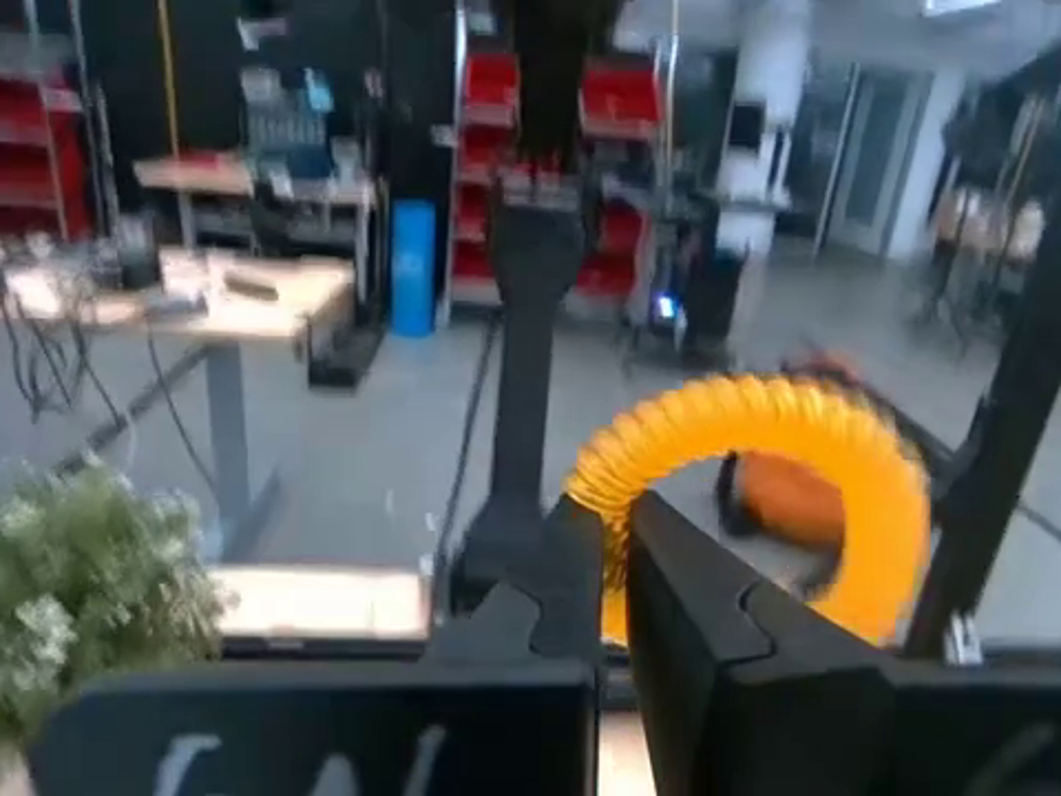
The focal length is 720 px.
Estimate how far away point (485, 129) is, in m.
4.068
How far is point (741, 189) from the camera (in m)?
4.155
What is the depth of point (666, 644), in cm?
7.4
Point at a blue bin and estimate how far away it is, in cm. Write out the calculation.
Location: (412, 268)
Edges: (413, 202), (413, 337)
Size in pixels = 337 - 202 = 135 px
Real size ≈ 75.7 cm
Distance from the camera = focal length * real size / size in pixels = 720 * 75.7 / 135 = 403.7 cm
